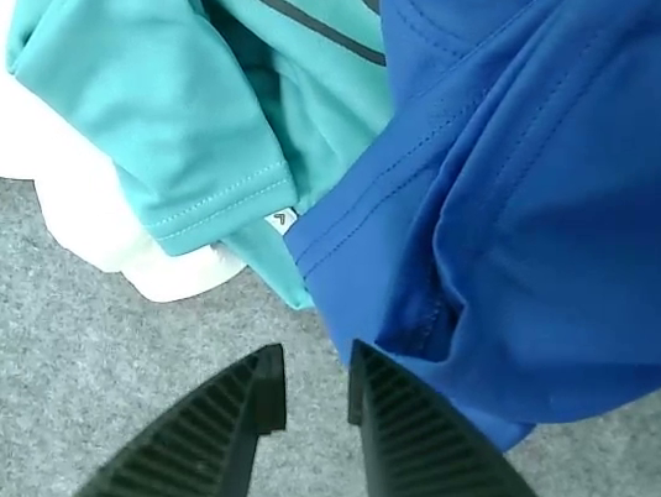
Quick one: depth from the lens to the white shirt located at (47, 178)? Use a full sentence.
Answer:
The white shirt located at (47, 178) is at a depth of 0.212 metres.
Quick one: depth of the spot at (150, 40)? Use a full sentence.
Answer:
The spot at (150, 40) is at a depth of 0.171 metres.
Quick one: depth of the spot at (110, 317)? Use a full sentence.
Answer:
The spot at (110, 317) is at a depth of 0.251 metres.
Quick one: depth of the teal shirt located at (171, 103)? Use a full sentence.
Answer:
The teal shirt located at (171, 103) is at a depth of 0.182 metres.
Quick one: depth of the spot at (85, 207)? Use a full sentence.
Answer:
The spot at (85, 207) is at a depth of 0.208 metres.
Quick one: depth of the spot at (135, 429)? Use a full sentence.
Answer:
The spot at (135, 429) is at a depth of 0.256 metres.
